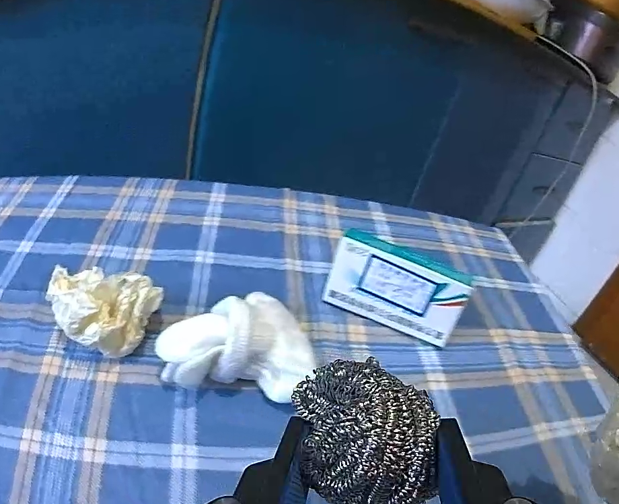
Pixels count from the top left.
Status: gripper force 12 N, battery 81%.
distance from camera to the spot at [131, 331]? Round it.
About 20 centimetres from the camera.
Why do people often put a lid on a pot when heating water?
A lid keeps the heat in, so the water boils sooner.
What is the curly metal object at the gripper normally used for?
It is normally used for scrubbing stuck-on dirt off pots and pans.
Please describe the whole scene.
A few small items sit on a blue plaid cloth, with a steel scourer at the gripper in front. Behind the cloth are dark blue cabinets, and a pale wall is visible on the right.
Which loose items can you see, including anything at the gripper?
I can see a crumpled piece of pale paper or cloth, a bundled pair of white socks, a small white and green box, and a steel scourer.
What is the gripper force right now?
The gripper force is 12 N.
